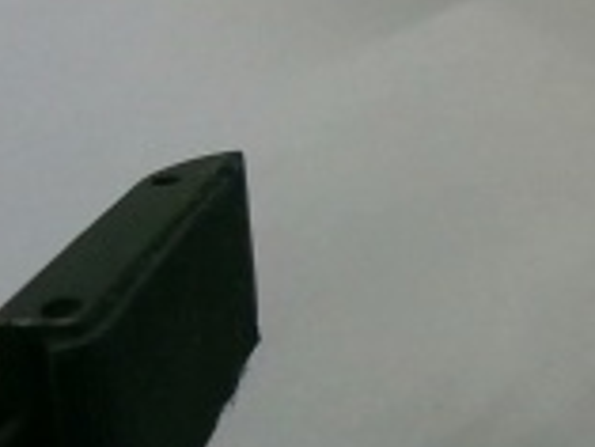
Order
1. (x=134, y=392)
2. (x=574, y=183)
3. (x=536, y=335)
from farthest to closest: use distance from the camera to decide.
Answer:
(x=574, y=183) → (x=536, y=335) → (x=134, y=392)

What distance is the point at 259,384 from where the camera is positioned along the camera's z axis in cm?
15.8

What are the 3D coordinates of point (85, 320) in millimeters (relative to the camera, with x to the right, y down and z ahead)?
(-16, 7, 71)

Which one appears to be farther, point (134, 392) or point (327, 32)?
point (327, 32)

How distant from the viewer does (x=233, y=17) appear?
0.750 ft

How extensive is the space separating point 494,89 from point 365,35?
3.9 centimetres

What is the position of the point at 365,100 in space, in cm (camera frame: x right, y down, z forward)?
(1.7, -3.0, 20.4)

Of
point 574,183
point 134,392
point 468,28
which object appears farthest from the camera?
point 468,28

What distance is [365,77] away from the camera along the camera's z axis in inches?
8.23

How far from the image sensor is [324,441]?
0.149 m

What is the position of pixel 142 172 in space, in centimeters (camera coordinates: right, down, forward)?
(-3.3, -1.2, 19.3)

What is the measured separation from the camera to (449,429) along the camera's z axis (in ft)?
0.485

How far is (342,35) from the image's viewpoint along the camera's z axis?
0.724ft

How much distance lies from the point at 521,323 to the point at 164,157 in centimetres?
8.8

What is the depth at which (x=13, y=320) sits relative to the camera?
0.235 ft

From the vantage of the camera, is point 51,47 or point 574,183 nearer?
point 574,183

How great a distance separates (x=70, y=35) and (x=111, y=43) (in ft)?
0.037

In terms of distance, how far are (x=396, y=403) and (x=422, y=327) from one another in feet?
0.055

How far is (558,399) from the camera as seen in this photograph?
5.88 inches

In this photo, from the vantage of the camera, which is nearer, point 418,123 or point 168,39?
point 418,123

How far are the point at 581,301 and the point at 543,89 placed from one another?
65mm

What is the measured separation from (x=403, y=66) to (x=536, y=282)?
0.239 feet

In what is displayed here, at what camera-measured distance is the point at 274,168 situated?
191mm
